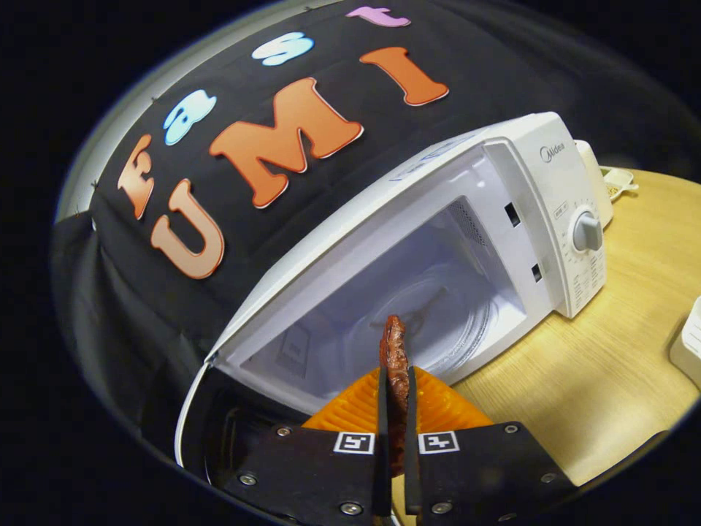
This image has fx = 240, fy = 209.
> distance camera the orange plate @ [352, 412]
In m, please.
0.086 metres
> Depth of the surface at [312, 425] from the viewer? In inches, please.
2.9 inches
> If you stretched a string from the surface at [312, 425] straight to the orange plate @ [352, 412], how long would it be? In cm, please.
2.0 centimetres
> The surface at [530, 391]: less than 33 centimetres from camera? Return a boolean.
true
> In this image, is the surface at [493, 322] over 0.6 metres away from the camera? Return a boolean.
false
